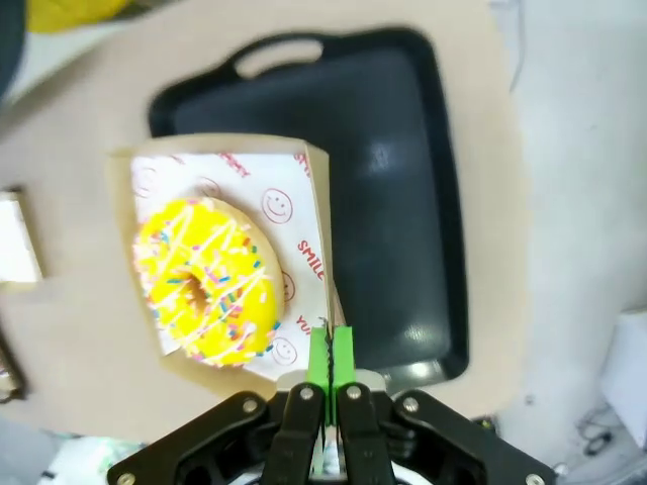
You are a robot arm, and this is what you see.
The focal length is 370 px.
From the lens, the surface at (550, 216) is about 116.2 centimeters away.
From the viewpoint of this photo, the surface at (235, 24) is 31.4 centimeters away.
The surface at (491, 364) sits 42.6 centimeters from the camera.
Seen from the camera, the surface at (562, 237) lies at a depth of 119.0 centimeters.
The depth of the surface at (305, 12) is 30.7 centimeters.
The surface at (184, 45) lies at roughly 32.3 centimeters from the camera.
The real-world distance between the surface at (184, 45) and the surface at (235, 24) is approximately 5.9 centimeters.
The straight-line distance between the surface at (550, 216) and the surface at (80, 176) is 137.4 centimeters.
